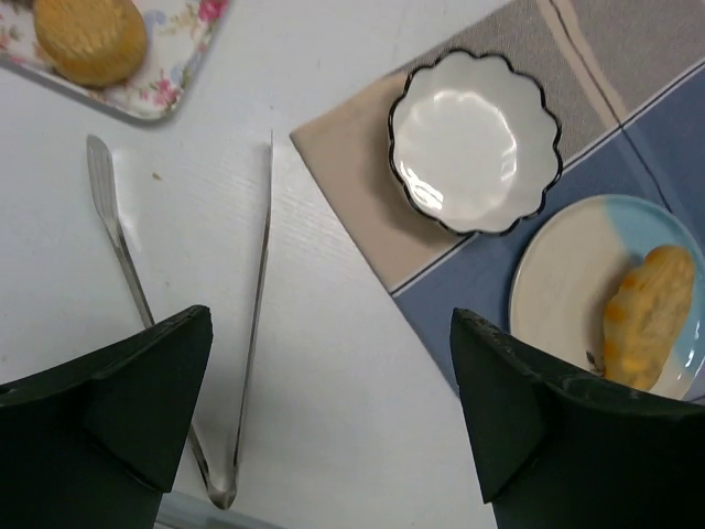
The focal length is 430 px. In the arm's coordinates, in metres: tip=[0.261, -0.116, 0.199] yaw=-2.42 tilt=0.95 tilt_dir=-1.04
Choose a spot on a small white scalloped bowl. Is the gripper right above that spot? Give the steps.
Small white scalloped bowl: pixel (476, 160)
Where the gripper would land: (278, 299)
Error right in the picture ~ 0.159 m
Error up in the picture ~ 0.114 m
Picture right, in the arm's axes = (cos(yaw), sin(yaw)) = (cos(-2.42), sin(-2.42)) = (-0.751, -0.661)
Picture up, in the arm's axes = (-sin(yaw), cos(yaw)) = (0.661, -0.751)
Move = error right * picture right + error up * picture up = 0.159 * (-0.751, -0.661) + 0.114 * (0.661, -0.751) = (-0.044, -0.191) m
New position = tip + move = (0.261, -0.116) + (-0.044, -0.191) = (0.217, -0.307) m
Distance to move = sqrt((-0.044)**2 + (-0.191)**2) = 0.196 m
Lined up (within 0.02 m)? 0.196 >= 0.02, so no
